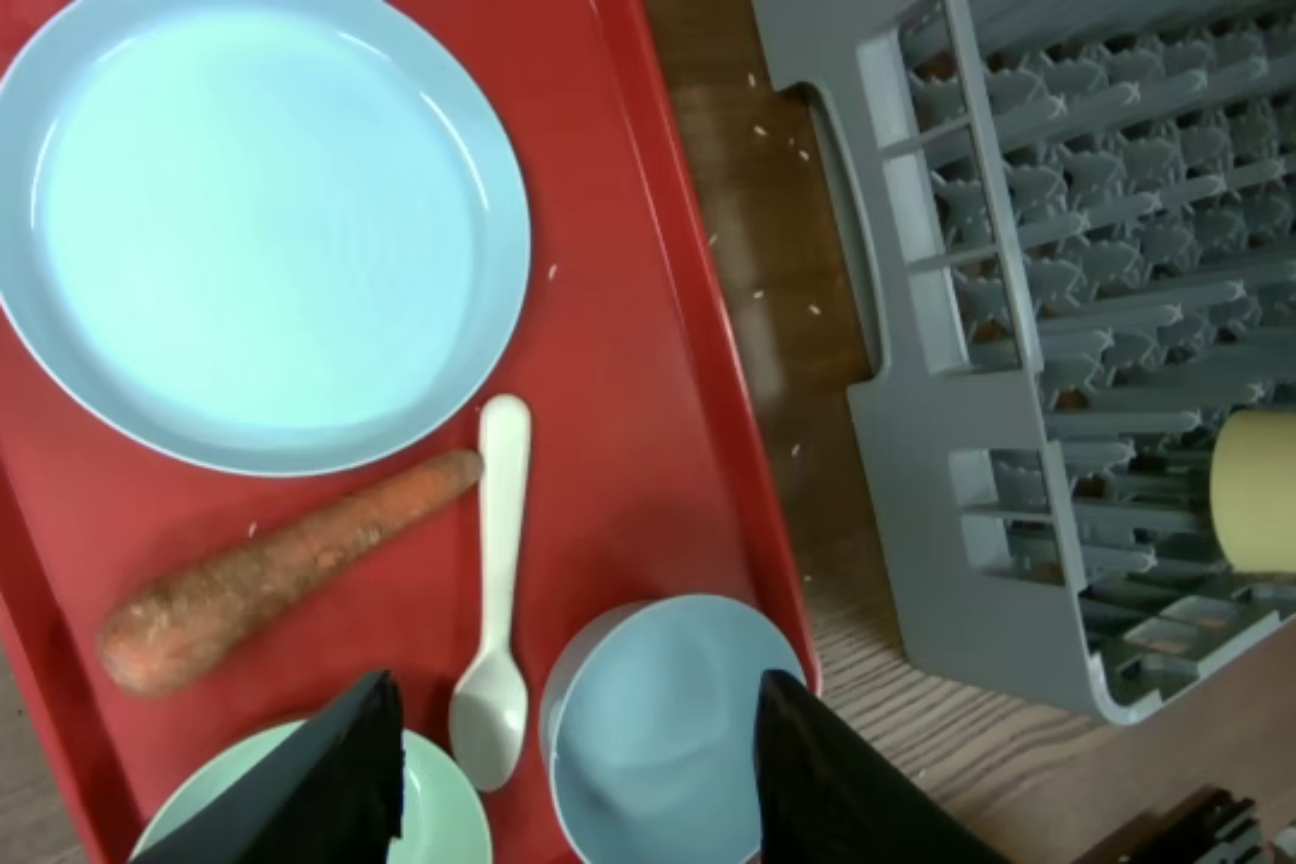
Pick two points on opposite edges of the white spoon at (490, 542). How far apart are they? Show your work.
Real span ≈ 16.1 cm
Opposite edges: (488, 790), (492, 399)
Span in pixels = √((492 - 488)² + (790 - 399)²) = 391 px
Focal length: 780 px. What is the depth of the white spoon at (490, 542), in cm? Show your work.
Distance = focal length × real span / span in pixels = 780 × 16.1 / 391 = 32.1 cm
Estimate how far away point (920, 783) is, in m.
0.421
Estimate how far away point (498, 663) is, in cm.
31.9
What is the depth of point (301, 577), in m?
0.277
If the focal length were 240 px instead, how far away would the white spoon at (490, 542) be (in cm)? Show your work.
Distance = focal length × real span / span in pixels = 240 × 16.1 / 391 = 9.9 cm
